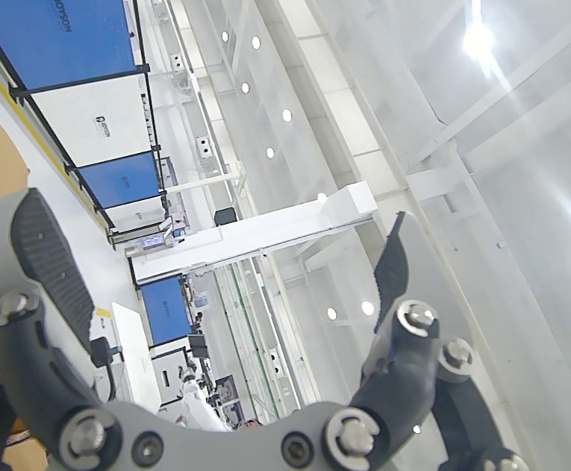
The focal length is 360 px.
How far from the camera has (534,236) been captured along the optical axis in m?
8.07

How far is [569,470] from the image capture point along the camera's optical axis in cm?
877.5

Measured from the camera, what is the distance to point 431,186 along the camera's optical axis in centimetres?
947.6

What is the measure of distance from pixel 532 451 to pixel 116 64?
11.43m

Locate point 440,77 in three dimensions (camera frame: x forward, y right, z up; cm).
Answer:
(830.1, 350.0, 358.2)

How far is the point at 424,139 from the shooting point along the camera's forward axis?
29.984 feet

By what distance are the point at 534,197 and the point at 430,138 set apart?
249.9cm

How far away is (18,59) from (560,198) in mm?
8756

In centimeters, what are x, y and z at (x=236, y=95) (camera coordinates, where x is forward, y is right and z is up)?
(1058.9, -146.1, 430.9)

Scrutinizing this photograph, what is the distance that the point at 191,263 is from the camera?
808.1 cm

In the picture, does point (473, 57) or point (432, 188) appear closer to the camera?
point (473, 57)

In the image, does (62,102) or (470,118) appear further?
(470,118)

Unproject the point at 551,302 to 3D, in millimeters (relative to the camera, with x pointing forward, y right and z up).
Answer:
(8257, 5509, -1385)

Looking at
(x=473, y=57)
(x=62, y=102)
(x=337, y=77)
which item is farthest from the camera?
(x=337, y=77)

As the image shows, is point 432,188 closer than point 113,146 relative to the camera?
No

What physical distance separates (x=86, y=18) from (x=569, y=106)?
299.73 inches

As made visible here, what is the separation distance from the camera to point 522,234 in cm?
826.6

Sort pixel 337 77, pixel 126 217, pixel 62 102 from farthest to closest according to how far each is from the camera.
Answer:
pixel 337 77, pixel 126 217, pixel 62 102

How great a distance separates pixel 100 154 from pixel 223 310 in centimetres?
699.7

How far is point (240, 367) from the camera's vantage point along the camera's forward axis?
10074mm

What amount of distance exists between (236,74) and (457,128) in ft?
20.19

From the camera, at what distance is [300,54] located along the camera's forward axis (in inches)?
364.02

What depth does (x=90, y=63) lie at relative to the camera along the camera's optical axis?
2.55m
